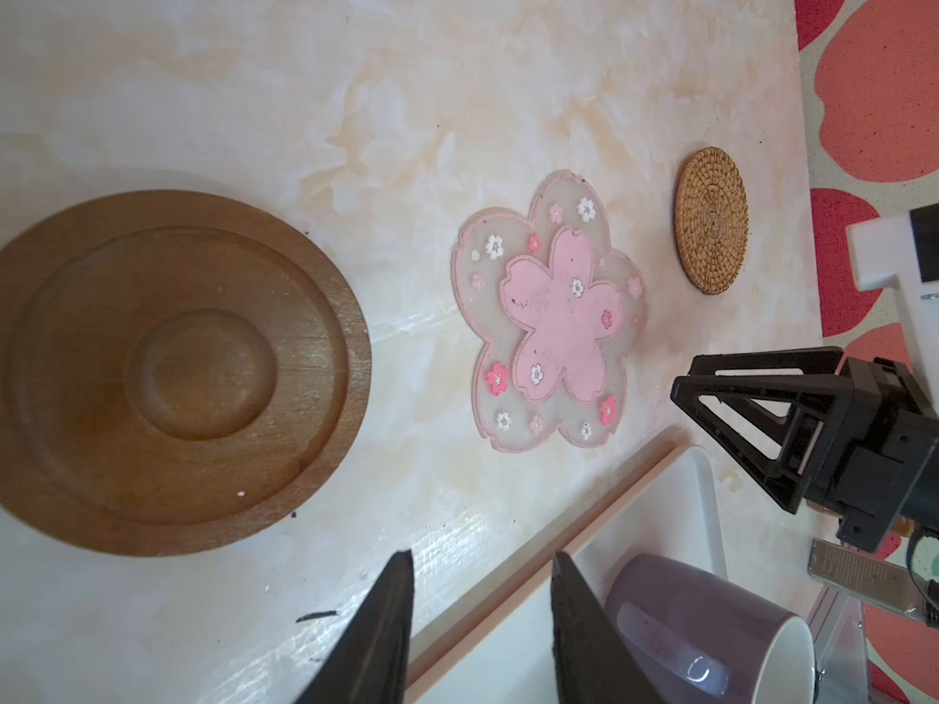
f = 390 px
Tell me the sideways offset of the brown disc at (158, 353) relative to the end effector. Use meters.
0.103 meters to the left
how far left right up down to get on the pink coaster at (550, 291)
Use meters.
0.039 meters to the right; 0.012 meters up
From the gripper's perspective, how far above or below its aim is the brown disc at (158, 353), in meters?
0.029 meters up
